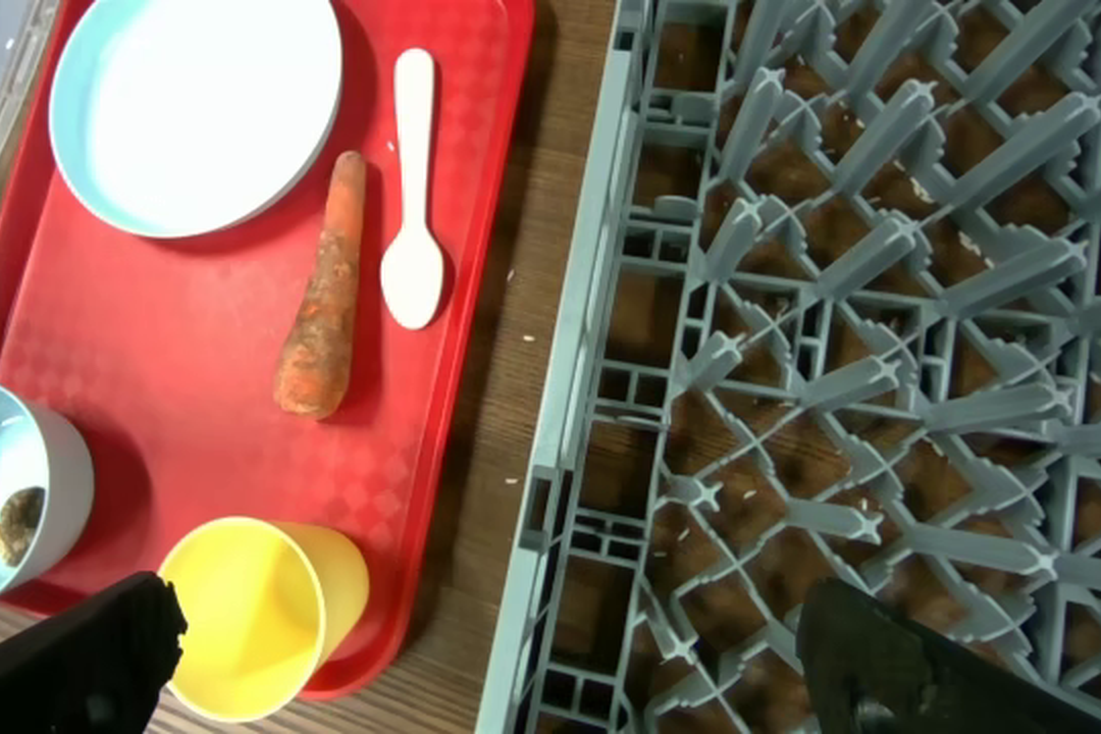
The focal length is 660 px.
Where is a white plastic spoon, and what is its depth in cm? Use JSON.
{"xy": [412, 261], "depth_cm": 35.1}
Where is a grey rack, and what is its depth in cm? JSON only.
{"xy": [1055, 339], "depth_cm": 28.8}
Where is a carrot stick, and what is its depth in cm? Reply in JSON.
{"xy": [312, 378], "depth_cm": 32.0}
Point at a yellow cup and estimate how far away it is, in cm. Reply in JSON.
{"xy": [268, 578], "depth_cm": 31.0}
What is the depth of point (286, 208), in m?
0.38
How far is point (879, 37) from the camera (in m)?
0.29
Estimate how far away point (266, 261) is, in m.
0.37
